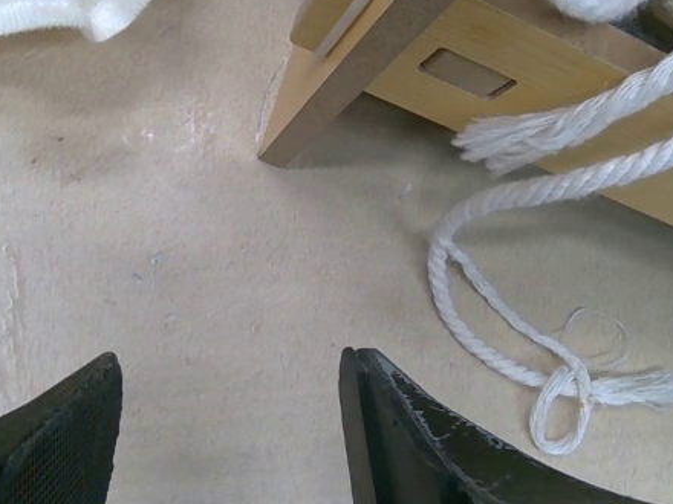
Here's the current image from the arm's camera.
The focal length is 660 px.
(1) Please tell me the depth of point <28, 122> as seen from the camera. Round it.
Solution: 8 inches
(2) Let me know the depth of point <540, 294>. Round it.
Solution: 10 inches
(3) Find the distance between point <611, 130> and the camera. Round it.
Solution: 7 inches
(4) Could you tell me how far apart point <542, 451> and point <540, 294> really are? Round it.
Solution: 2 inches
